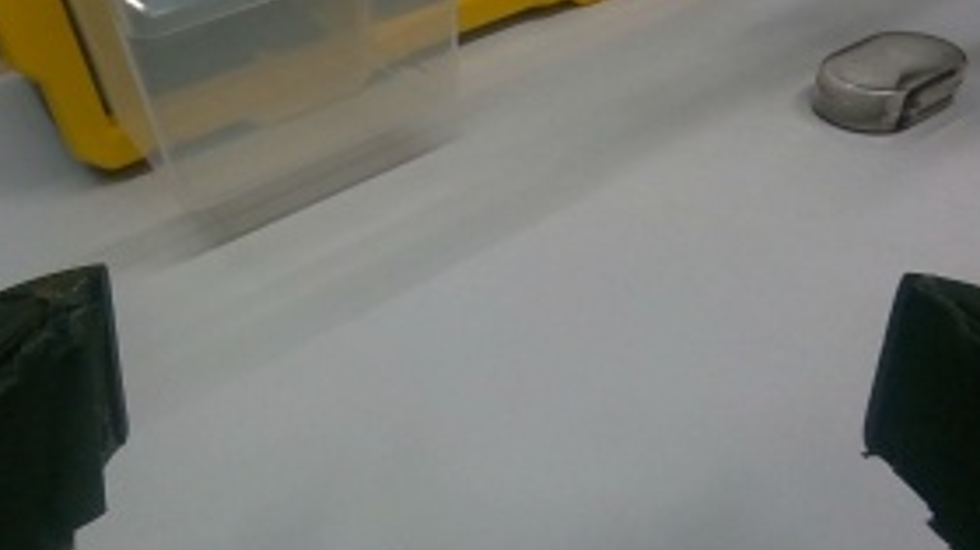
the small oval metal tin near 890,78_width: 58 millimeters
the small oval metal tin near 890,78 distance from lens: 299 millimeters
